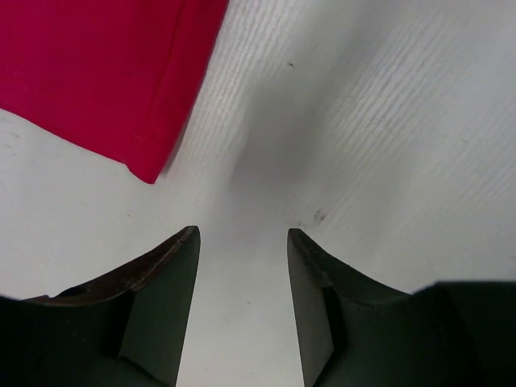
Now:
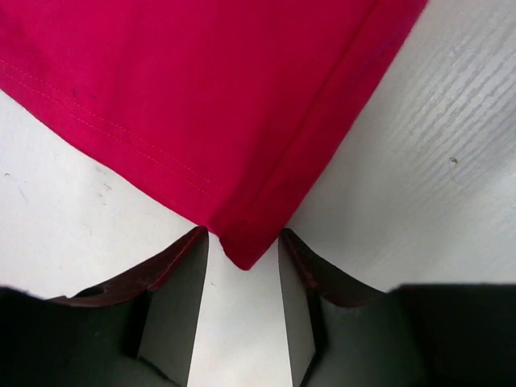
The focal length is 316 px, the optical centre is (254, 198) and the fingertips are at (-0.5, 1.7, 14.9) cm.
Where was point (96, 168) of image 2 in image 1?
[2, 119]
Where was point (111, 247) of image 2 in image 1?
[29, 198]
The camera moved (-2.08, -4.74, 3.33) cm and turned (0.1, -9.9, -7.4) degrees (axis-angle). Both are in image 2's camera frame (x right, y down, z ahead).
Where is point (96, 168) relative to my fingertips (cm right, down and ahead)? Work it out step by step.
Same point in image 1: (2, 119)
Lens distortion: small
Corrected for the turn = (2, 119) rotated by (-0.1, 9.9, 7.4) degrees = (92, 103)
Parallax in y = 103 − 168 = -65 px
Pixels from centre = 103 − 198 = -95 px
Depth = (focal length × move down − pixels from centre × move ahead) / parallax = (316 × (-4.74) − (-95) × 3.33) / (-65) = (-1497.84 − (-316.35)) / (-65) = -1181.49 / (-65) = 18.2 cm
Right of the camera = (x − centre x) × depth / focal length = (96 − 254) × 18.2 / 316 = -9.1 cm
Down from the camera = (y − centre y) × depth / focal length = (168 − 198) × 18.2 / 316 = -1.7 cm
From the fingertips = (right, down, depth) − fingertips = (-9.1, -1.7, 18.2) − (-0.5, 1.7, 14.9) = (-8.6, -3.4, 3.3) cm
Between the fingers? no
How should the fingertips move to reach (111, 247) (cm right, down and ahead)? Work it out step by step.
Same point in image 1: (29, 198)
Lens distortion: small
Corrected for the turn = (29, 198) rotated by (-0.1, 9.9, 7.4) degrees = (104, 176)
Parallax in y = 176 − 247 = -71 px
Pixels from centre = 176 − 198 = -22 px
Depth = (focal length × move down − pixels from centre × move ahead) / parallax = (316 × (-4.74) − (-22) × 3.33) / (-71) = (-1497.84 − (-73.26)) / (-71) = -1424.58 / (-71) = 20.1 cm
Right of the camera = (x − centre x) × depth / focal length = (111 − 254) × 20.1 / 316 = -9.1 cm
Down from the camera = (y − centre y) × depth / focal length = (247 − 198) × 20.1 / 316 = 3.1 cm
From the fingertips = (right, down, depth) − fingertips = (-9.1, 3.1, 20.1) − (-0.5, 1.7, 14.9) = (-8.6, 1.4, 5.2) cm
Between the fingers? no
